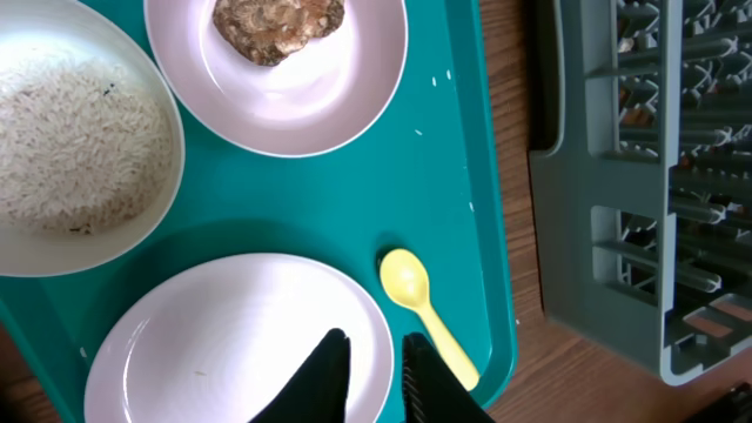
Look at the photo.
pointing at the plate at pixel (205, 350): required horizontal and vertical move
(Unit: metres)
Left: 0.110m and down: 0.114m.
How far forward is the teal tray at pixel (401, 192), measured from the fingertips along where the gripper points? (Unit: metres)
0.175m.
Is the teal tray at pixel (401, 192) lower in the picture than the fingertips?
No.
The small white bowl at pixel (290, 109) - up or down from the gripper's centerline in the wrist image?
Up.
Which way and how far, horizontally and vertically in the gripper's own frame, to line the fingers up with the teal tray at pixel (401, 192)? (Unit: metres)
Right: 0.017m and down: 0.032m.
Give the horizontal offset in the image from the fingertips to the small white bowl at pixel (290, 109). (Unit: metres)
Left: 0.050m.
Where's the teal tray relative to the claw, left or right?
Right.
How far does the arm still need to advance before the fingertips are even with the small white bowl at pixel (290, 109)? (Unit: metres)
0.156m.
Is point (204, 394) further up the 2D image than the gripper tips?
No.
